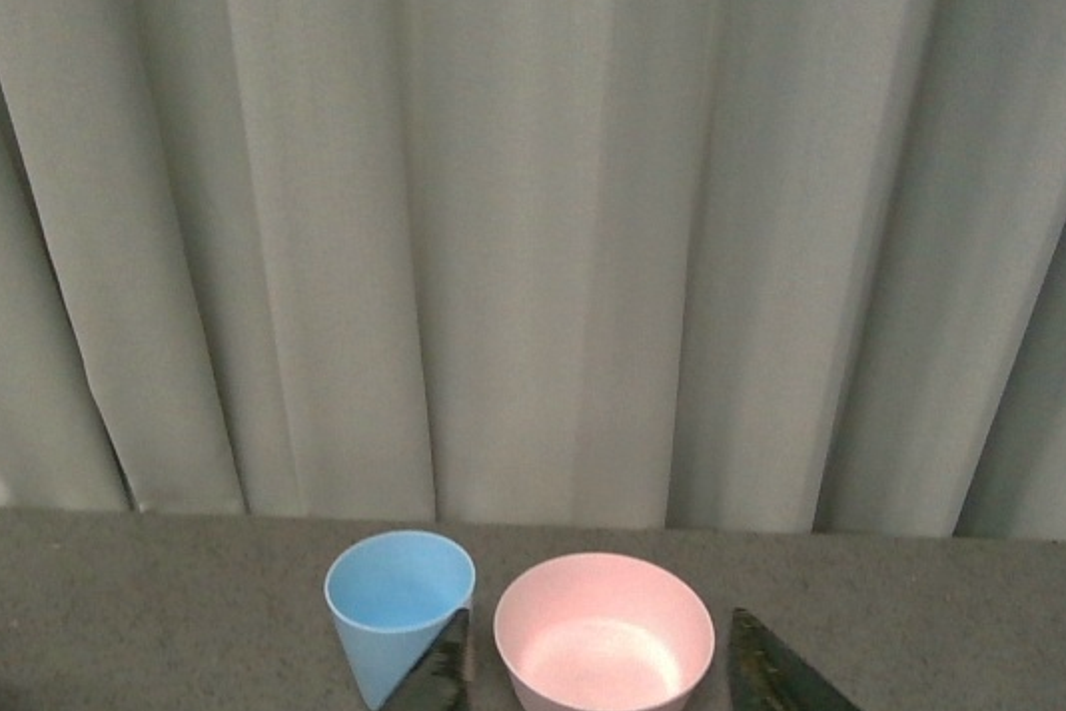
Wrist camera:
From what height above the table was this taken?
349 millimeters

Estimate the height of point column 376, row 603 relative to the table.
50 millimeters

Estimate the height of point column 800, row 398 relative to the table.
104 millimeters

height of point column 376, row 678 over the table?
42 millimeters

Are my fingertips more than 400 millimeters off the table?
no

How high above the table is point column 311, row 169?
251 millimeters

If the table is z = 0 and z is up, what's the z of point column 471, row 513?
0 millimeters

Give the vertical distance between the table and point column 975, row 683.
0 millimeters

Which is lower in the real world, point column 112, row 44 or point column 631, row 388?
point column 631, row 388

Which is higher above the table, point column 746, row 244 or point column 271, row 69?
point column 271, row 69

